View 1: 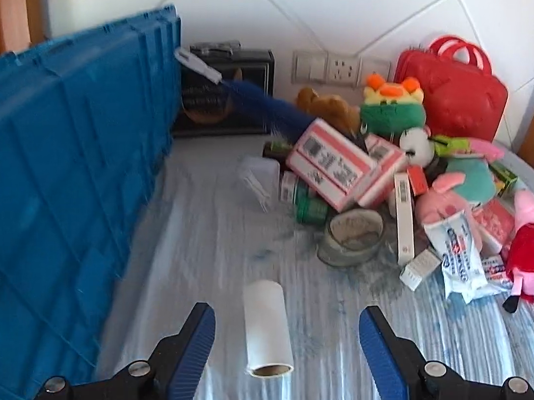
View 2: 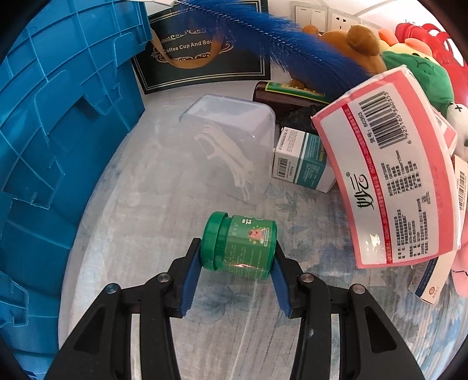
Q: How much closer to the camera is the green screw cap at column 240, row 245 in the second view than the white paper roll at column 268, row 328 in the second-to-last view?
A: 21.3 cm.
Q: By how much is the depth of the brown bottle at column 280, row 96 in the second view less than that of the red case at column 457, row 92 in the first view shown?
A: 38.8 cm.
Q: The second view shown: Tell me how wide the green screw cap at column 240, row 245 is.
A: About 4.0 cm.
